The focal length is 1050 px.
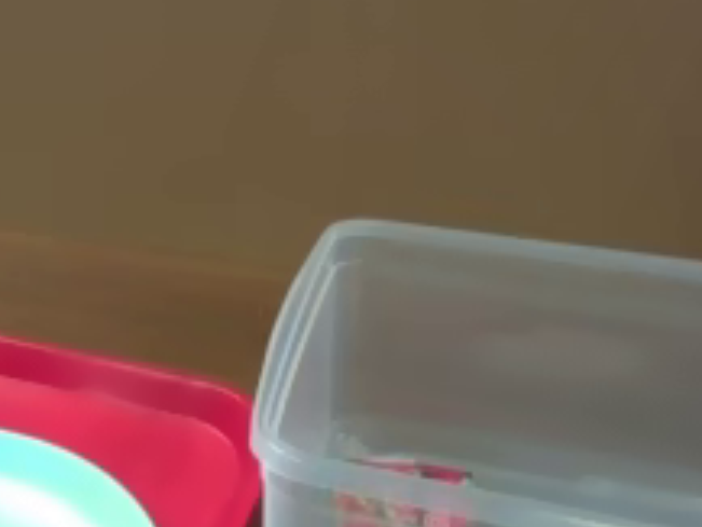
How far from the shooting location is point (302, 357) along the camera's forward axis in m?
0.34

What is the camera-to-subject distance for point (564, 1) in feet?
1.85

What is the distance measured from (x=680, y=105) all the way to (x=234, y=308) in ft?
0.81

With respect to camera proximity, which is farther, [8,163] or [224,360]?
[8,163]

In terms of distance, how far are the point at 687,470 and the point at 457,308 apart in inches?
4.46

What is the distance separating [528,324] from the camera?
1.427 feet

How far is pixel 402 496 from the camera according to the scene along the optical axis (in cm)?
27.3

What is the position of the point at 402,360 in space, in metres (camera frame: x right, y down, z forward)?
(0.019, 0.040, 0.447)

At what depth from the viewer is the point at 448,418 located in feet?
1.51

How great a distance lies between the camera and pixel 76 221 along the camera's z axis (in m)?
0.65

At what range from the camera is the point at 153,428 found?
0.46 metres

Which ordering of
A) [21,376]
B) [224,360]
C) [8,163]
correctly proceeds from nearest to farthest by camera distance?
[21,376]
[224,360]
[8,163]

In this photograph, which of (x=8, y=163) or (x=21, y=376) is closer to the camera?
(x=21, y=376)

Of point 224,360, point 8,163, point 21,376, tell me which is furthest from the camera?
point 8,163

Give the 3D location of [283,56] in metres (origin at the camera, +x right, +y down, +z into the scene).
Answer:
(-0.039, -0.114, 0.591)

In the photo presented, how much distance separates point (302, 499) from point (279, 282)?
34.4 centimetres

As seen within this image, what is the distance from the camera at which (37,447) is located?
0.40 m

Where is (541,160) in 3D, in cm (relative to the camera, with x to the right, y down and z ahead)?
(9.6, -5.4, 59.7)

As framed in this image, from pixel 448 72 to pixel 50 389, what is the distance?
0.883 ft

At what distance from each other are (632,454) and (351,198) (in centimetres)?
22.6

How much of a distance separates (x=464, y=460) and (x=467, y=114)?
8.16 inches

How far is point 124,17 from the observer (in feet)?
1.94
